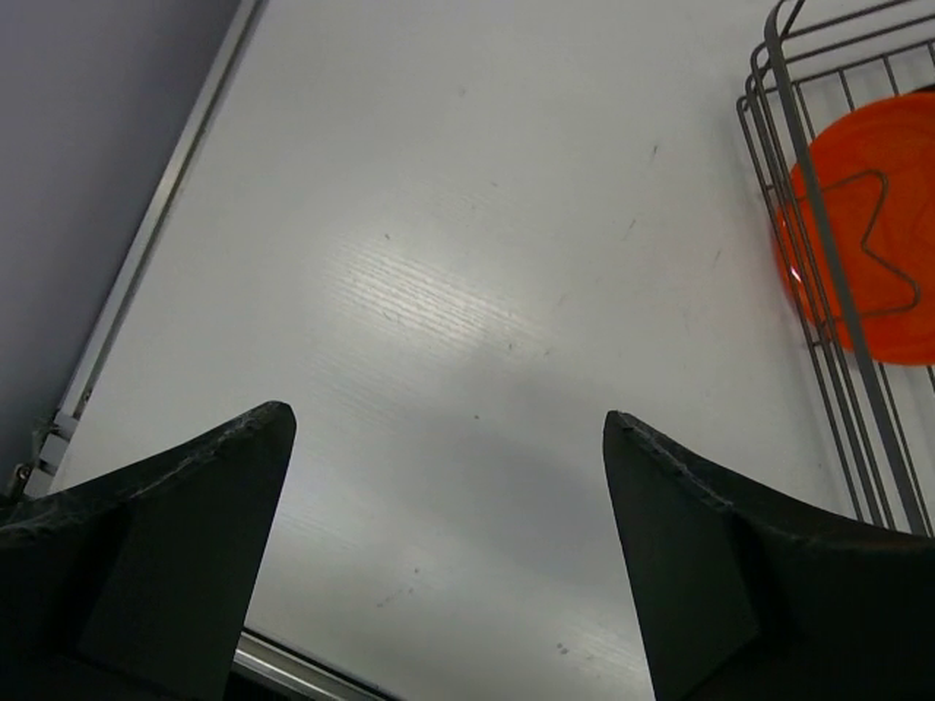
What direction, left or right, puts the gripper in line with the dish rack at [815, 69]? -> That's right.
How much reach is still needed along the approach axis to get level with the orange-backed plate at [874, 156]? -> It's 21.0 centimeters.
Is the target, the orange-backed plate, left or right of where the fingers are? -> That's right.
Give the along-axis distance from the fingertip plane to the dish rack. -> About 32.7 centimeters.
